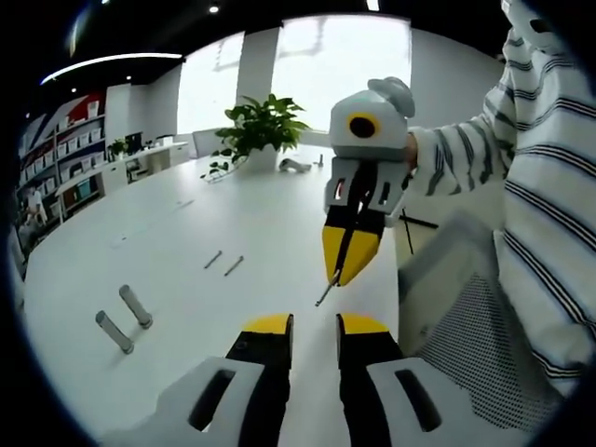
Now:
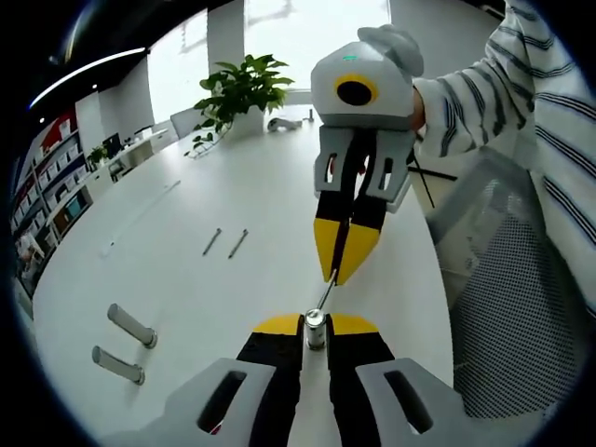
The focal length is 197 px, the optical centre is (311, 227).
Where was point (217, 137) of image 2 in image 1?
[232, 167]
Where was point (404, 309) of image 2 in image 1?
hidden
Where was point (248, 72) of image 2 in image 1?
[269, 109]
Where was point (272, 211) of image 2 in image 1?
[267, 245]
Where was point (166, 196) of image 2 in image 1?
[178, 211]
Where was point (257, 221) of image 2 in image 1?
[254, 250]
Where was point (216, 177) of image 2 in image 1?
[226, 205]
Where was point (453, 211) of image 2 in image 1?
[425, 263]
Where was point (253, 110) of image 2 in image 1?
[268, 148]
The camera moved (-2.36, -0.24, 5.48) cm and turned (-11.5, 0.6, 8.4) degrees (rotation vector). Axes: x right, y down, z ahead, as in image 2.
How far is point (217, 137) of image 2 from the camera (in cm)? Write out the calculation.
Match in image 1: (232, 167)
Lens distortion: too large to triangulate
Estimated depth ≈ 74.6 cm
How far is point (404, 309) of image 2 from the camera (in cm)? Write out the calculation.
Match in image 1: hidden, so can't triangulate
Estimated depth ≈ 17.6 cm
